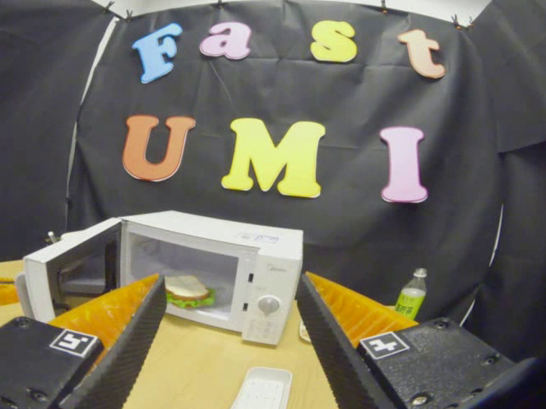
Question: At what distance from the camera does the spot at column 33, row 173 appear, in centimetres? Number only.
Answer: 78.3

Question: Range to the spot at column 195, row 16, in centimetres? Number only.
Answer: 88.6

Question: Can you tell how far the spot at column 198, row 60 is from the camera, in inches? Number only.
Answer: 35.9

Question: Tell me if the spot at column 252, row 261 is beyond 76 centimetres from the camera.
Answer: no

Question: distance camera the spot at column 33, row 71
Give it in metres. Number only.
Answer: 0.678

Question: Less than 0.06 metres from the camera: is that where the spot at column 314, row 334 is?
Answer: no

